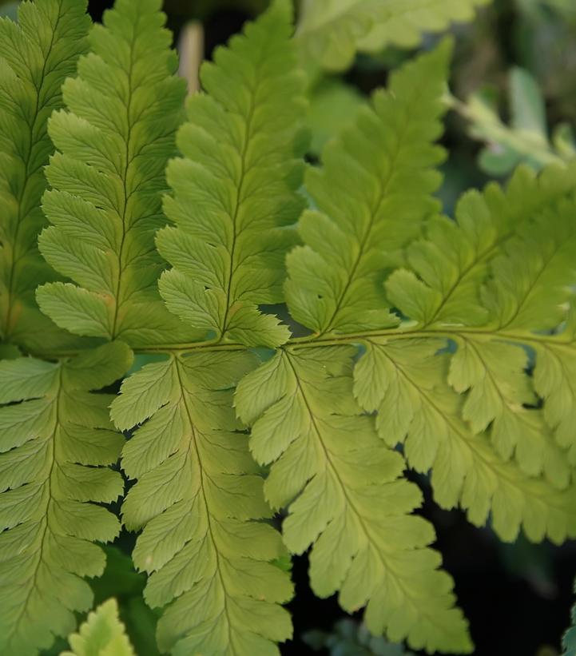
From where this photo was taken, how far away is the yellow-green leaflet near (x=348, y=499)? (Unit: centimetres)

approximately 16.4 centimetres

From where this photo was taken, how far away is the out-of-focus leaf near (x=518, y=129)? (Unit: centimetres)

approximately 27.2 centimetres

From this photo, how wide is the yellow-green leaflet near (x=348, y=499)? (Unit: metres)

approximately 0.022 metres

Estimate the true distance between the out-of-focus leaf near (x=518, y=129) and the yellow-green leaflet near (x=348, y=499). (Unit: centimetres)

approximately 14.4 centimetres

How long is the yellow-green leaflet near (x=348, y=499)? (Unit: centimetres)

approximately 5.3 centimetres

